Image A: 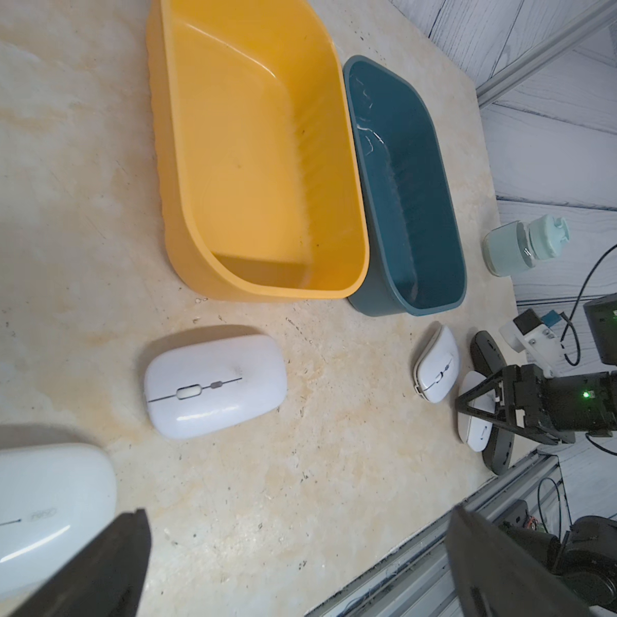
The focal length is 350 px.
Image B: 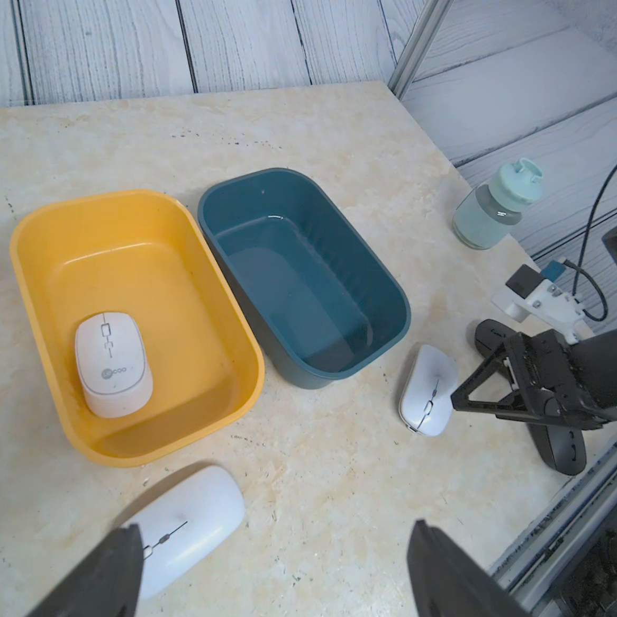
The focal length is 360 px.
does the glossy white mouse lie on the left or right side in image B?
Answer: Left
